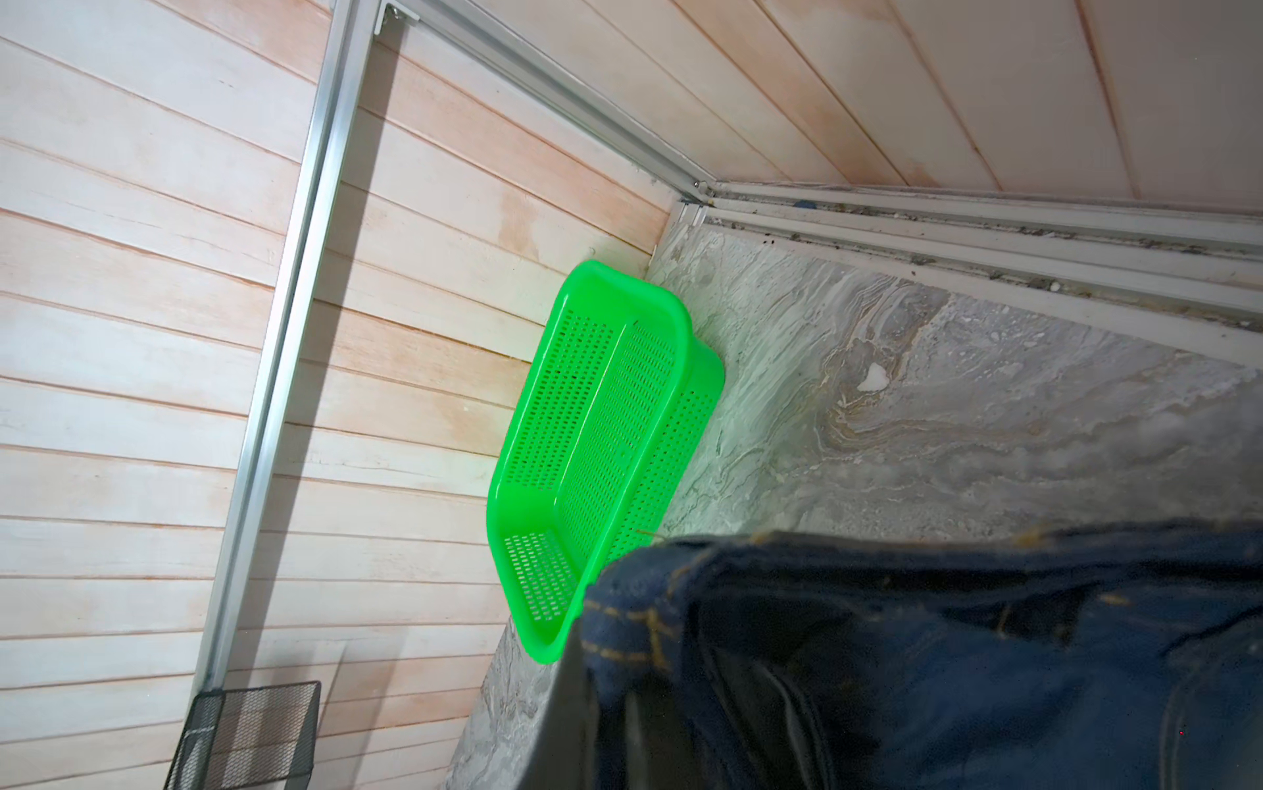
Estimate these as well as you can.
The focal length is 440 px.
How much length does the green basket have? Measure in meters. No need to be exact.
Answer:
0.37 m
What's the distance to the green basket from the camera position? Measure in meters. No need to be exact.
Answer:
0.57 m
